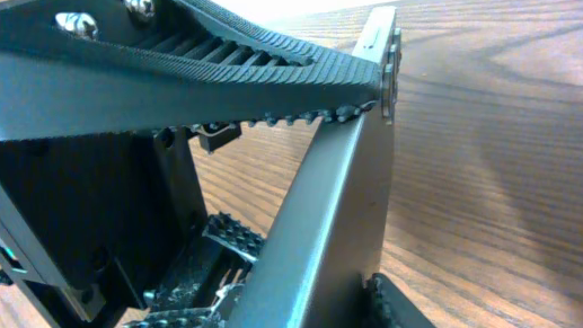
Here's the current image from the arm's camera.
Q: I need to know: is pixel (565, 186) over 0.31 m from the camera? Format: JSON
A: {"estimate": false}
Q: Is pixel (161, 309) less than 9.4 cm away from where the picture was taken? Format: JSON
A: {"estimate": false}
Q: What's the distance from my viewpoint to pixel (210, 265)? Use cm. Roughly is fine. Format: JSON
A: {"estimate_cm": 14}
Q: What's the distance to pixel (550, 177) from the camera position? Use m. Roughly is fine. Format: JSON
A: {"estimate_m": 0.24}
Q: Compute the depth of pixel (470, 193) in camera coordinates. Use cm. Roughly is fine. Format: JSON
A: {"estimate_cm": 26}
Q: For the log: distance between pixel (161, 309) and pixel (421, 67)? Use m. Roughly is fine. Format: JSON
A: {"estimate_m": 0.33}
